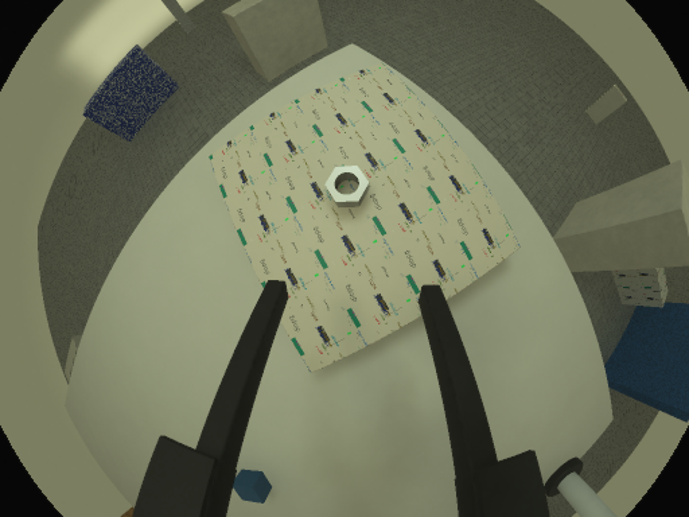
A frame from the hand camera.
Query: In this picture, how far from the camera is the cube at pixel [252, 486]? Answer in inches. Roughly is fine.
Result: 7 in or so.
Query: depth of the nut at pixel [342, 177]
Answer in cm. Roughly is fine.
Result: Close to 20 cm.
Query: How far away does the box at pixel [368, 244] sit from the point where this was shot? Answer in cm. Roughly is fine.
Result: Estimated at 20 cm.
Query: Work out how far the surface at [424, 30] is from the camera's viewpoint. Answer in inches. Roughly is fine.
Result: About 45 in from the camera.
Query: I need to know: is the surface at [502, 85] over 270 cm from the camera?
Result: no
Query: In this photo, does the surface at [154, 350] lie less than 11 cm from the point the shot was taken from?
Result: no
